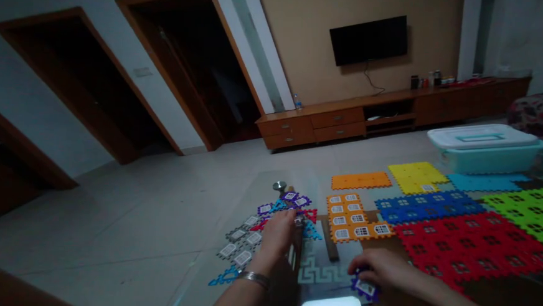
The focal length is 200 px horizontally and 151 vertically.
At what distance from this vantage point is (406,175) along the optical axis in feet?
1.999

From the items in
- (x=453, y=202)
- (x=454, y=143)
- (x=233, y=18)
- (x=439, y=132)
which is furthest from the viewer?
(x=233, y=18)

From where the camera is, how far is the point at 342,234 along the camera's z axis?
478mm

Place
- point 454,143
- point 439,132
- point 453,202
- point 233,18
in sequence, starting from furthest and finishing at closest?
point 233,18
point 439,132
point 454,143
point 453,202

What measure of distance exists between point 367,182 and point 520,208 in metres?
0.374

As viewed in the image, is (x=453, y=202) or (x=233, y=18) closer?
(x=453, y=202)

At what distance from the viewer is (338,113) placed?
5.691 feet

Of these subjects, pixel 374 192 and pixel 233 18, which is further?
pixel 233 18

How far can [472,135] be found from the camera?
52.0 cm

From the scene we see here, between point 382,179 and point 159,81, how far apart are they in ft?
8.400

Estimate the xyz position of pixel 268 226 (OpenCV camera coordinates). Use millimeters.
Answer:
(-1, 217, 480)

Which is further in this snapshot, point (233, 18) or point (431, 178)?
point (233, 18)

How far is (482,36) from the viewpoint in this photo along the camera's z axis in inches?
54.50

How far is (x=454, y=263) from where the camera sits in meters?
0.336

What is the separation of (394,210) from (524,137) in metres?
0.488

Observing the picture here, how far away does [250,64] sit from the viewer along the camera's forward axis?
1917mm

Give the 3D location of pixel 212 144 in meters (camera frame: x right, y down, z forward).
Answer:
(-0.816, -0.172, 3.088)

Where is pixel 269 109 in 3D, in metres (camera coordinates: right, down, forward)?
(-0.018, -0.643, 2.196)

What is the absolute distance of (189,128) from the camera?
2.802 metres

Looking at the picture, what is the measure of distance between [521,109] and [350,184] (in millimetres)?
1225

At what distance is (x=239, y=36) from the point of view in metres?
1.760

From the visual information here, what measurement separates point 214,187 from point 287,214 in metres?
1.633

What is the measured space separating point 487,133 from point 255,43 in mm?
1991
